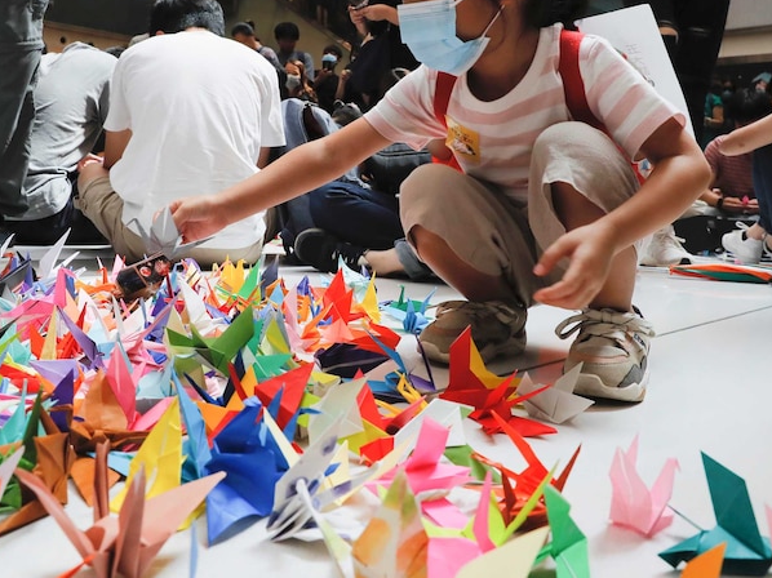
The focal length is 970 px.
**depth of the black handbag at (393, 167)
Roughly is fine. Reply in plain English.**
It's roughly 73 in from the lens.

**Give me the range from the camera to the striped pink and white t-shirt at (523, 112). Roughly is fine. Reply in plain English.**
It's about 41 in away.

